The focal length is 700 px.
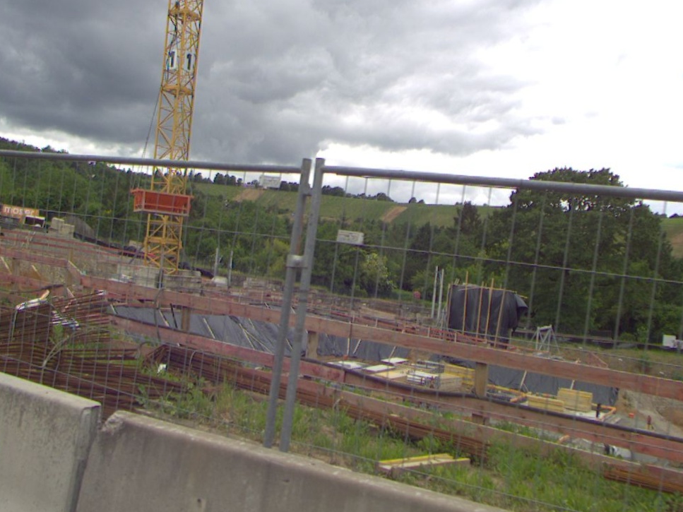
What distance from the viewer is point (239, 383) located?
7358mm

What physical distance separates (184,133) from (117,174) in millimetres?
45131

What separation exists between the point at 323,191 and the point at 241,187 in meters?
0.41

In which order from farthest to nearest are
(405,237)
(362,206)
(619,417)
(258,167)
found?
1. (619,417)
2. (258,167)
3. (362,206)
4. (405,237)

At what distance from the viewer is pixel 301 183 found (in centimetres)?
315

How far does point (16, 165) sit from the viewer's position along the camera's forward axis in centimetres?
415

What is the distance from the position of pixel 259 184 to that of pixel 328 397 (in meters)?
4.75

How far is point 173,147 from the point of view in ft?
152

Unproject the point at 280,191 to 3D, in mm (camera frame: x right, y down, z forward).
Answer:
(-291, -286, 3232)

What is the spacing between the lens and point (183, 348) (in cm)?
878

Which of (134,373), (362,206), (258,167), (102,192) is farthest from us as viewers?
(134,373)

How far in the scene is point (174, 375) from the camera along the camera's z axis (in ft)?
24.2

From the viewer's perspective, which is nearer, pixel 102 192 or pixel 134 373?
pixel 102 192

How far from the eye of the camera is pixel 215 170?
3.43 metres

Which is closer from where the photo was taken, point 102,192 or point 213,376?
point 102,192

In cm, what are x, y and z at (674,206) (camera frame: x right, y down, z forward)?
(122, -17, 265)

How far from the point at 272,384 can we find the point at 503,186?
4840 millimetres

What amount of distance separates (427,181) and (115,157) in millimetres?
1762

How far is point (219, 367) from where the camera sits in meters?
7.54

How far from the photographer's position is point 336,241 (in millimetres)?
3011

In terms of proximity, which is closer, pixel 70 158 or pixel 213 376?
pixel 70 158

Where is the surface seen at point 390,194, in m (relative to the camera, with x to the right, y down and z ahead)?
(0.20, -0.25, 2.99)

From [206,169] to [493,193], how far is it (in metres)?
1.43
